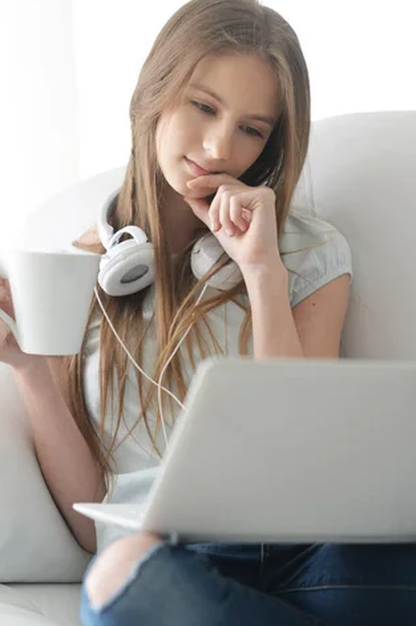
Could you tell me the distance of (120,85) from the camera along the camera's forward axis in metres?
2.56

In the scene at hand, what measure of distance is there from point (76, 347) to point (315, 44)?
1.16 metres

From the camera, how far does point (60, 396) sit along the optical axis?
4.39 feet

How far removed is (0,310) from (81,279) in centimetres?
14

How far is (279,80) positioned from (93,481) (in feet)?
1.81

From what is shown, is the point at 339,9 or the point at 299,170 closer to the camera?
the point at 299,170

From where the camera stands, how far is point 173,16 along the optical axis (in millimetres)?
1483

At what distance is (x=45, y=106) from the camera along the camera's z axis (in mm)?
2723

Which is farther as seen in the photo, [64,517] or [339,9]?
[339,9]

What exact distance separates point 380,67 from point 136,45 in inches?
27.7

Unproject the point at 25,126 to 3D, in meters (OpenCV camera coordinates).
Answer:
(-0.44, -0.45, 2.75)

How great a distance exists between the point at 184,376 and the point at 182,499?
1.80 ft

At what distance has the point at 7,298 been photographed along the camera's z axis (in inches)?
47.1

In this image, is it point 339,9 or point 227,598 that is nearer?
point 227,598

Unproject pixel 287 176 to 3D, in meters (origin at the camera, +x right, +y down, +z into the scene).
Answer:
(0.10, -0.17, 1.41)

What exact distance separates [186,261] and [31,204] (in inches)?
53.2

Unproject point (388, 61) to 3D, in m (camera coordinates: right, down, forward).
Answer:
(0.31, -0.44, 1.98)

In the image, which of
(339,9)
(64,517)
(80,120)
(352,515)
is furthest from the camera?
(80,120)

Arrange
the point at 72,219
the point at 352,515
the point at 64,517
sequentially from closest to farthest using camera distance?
the point at 352,515 → the point at 64,517 → the point at 72,219

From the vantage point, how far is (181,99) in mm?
1410

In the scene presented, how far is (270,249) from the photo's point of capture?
1.32 meters

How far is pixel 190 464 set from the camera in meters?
0.80

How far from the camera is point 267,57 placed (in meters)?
1.42
